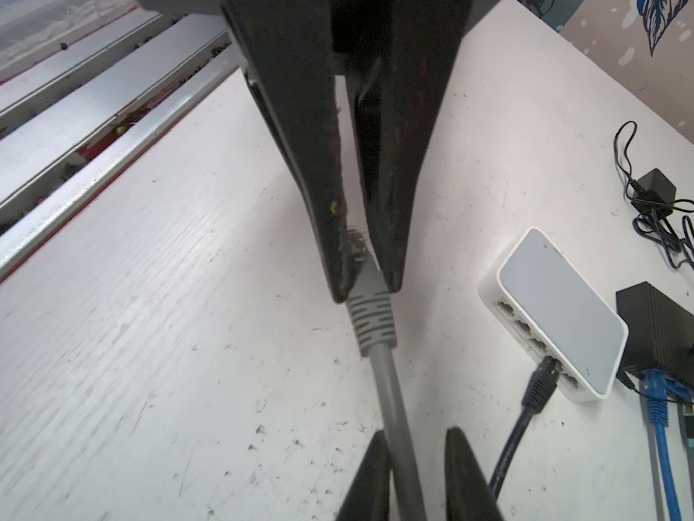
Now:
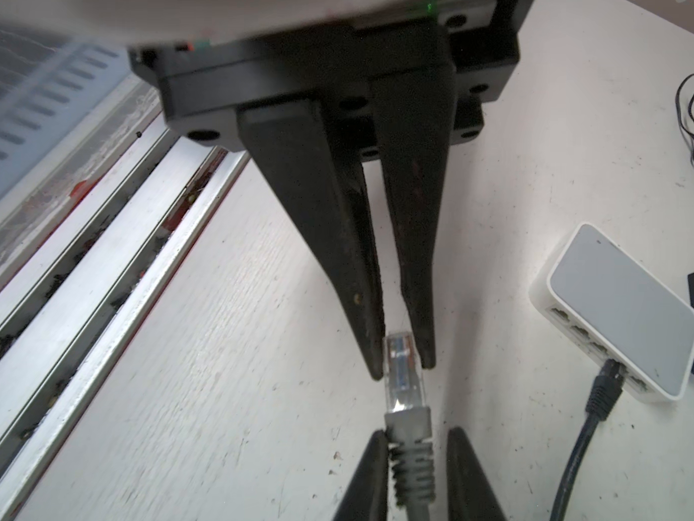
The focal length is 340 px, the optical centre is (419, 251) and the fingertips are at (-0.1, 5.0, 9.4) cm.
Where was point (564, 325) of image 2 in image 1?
[508, 320]
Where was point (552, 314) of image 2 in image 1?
[498, 308]
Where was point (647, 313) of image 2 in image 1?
[583, 316]
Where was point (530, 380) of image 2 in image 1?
[472, 370]
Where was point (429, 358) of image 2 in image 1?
[397, 280]
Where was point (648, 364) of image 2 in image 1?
[581, 362]
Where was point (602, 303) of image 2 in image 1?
[545, 301]
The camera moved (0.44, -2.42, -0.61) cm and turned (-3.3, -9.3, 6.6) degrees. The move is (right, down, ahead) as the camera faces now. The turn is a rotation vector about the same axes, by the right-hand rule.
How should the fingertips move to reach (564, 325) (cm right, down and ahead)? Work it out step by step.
In image 1: (508, 320)
Lens distortion: small
Without the rotation = (508, 320) rotated by (3.3, 9.3, -6.6) degrees = (576, 289)
Disparity in y = 289 - 325 = -36 px
Pixels from centre = 289 - 251 = 38 px
Depth = (focal length * move down - pixels from centre * move ahead) / disparity = (340 * (-2.42) - 38 * (-0.61)) / (-36) = (-822.8 - (-23.18)) / (-36) = -799.62 / (-36) = 22.2 cm
Right of the camera ≈ 9.5 cm
Down from the camera ≈ 4.6 cm
Offset = (right, down, depth) - fingertips = (9.5, 4.6, 22.2) - (-0.1, 5.0, 9.4) = (9.6, -0.4, 12.8) cm
Is that point where the fingertips would close? no
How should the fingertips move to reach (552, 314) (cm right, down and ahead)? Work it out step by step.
In image 1: (498, 308)
Lens distortion: small
Without the rotation = (498, 308) rotated by (3.3, 9.3, -6.6) degrees = (563, 277)
Disparity in y = 277 - 314 = -37 px
Pixels from centre = 277 - 251 = 26 px
Depth = (focal length * move down - pixels from centre * move ahead) / disparity = (340 * (-2.42) - 26 * (-0.61)) / (-37) = (-822.8 - (-15.86)) / (-37) = -806.94 / (-37) = 21.8 cm
Right of the camera ≈ 8.6 cm
Down from the camera ≈ 3.8 cm
Offset = (right, down, depth) - fingertips = (8.6, 3.8, 21.8) - (-0.1, 5.0, 9.4) = (8.7, -1.2, 12.4) cm
Is that point where the fingertips would close? no
